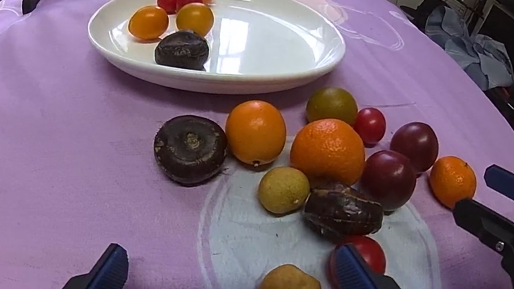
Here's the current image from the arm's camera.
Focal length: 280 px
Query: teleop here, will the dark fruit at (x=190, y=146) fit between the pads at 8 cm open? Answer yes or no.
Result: Yes
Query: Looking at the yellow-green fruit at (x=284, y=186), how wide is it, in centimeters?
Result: Probably around 2.7 cm.
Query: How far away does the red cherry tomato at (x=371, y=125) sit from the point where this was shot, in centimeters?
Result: Around 19.3 cm.
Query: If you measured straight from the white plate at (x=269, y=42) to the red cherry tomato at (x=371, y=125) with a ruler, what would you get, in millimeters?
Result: Looks like 144 mm.
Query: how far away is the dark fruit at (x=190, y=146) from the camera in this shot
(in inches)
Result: 6.2 in.
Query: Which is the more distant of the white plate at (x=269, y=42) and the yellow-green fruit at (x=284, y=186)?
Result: I'd go with the white plate.
